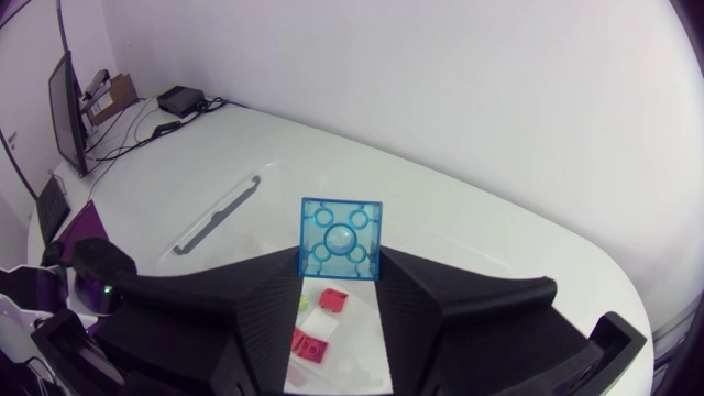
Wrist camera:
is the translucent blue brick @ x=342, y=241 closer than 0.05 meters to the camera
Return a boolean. False
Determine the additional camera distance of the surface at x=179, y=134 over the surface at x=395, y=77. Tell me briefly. I'd say 0.203 meters.
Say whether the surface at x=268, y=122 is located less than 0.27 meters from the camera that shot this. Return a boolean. False
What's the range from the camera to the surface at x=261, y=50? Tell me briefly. Its depth is about 0.561 meters.
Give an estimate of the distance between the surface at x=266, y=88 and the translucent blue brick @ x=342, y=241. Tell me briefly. I get 0.659 meters.
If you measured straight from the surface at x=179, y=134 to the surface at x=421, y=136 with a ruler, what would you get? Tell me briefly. It comes to 0.687 meters.
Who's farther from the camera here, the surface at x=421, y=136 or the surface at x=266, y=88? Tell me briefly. That would be the surface at x=266, y=88.
